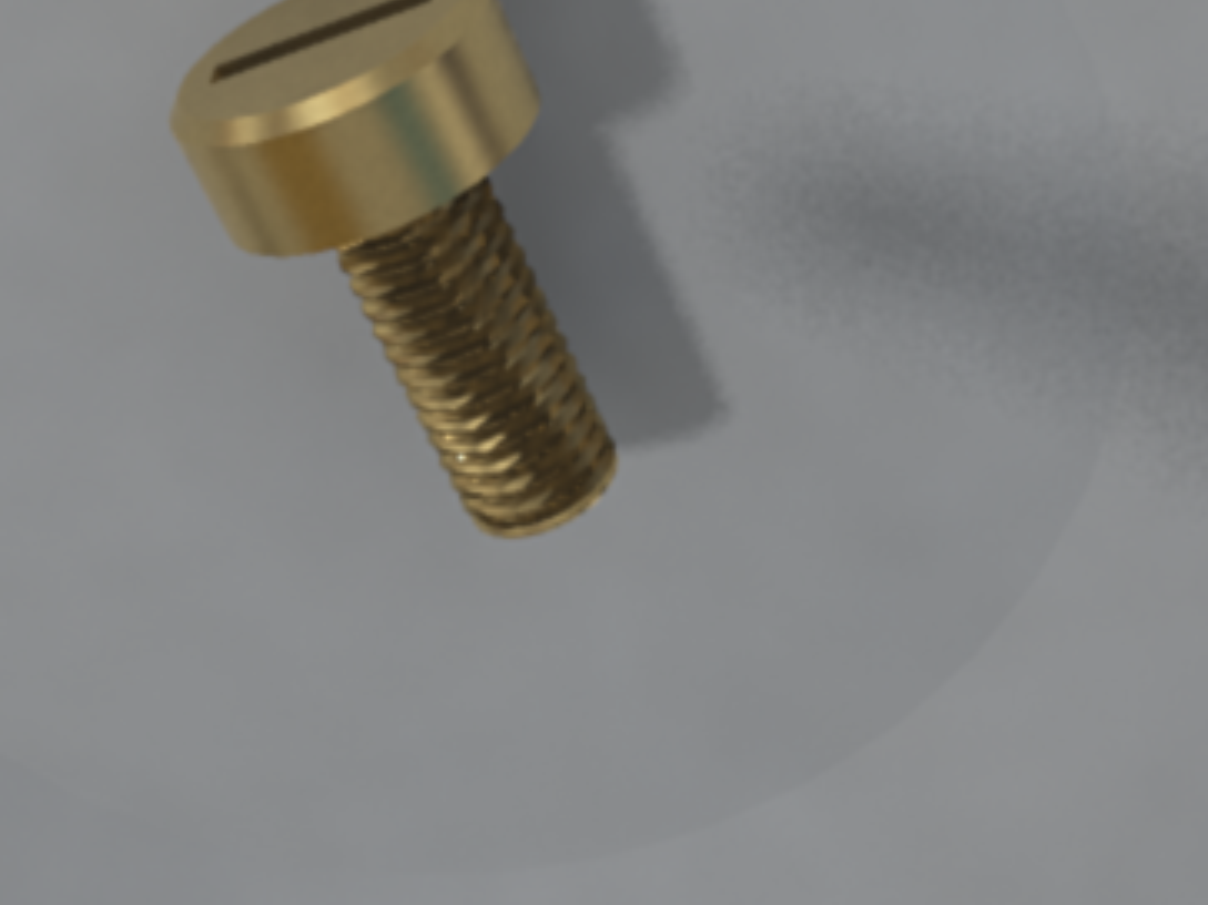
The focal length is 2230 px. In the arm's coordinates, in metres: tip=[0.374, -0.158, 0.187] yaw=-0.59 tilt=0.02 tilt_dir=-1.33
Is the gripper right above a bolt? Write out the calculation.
Bolt: at (377, 148)
Spot straight below the gripper: (583, 21)
Offset right in the image ≈ -0.017 m
Offset up in the image ≈ 0.002 m
Image right, in the arm's axes = (cos(yaw), sin(yaw)) = (cos(-0.59), sin(-0.59)) = (0.831, -0.556)
Image up, in the arm's axes = (-sin(yaw), cos(yaw)) = (0.556, 0.831)
Move = offset right * image right + offset up * image up = -0.017 * (0.831, -0.556) + 0.002 * (0.556, 0.831) = (-0.013, 0.011) m
Goal = tip + move = (0.374, -0.158) + (-0.013, 0.011) = (0.361, -0.147) m
Length of the move = sqrt((-0.013)^2 + 0.011^2) = 0.017 m
Lined up (within 0.02 m)? 0.017 < 0.02, so yes
